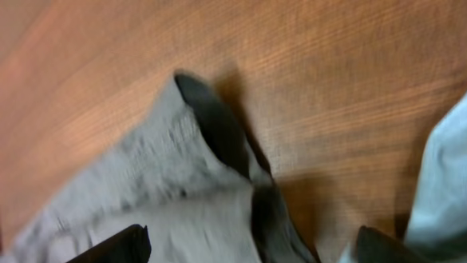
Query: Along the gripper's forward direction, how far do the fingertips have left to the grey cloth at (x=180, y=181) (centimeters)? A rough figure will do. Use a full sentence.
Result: The grey cloth at (x=180, y=181) lies ahead of the gripper tips, along the gripper axis, by 8 centimeters.
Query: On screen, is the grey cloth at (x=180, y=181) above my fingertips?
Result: Yes.
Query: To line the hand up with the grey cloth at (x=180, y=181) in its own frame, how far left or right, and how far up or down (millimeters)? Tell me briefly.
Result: You'd move 50 millimeters left and 26 millimeters down.
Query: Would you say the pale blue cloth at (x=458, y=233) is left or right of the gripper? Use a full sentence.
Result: To grasp the pale blue cloth at (x=458, y=233), the jaws have to slide right.
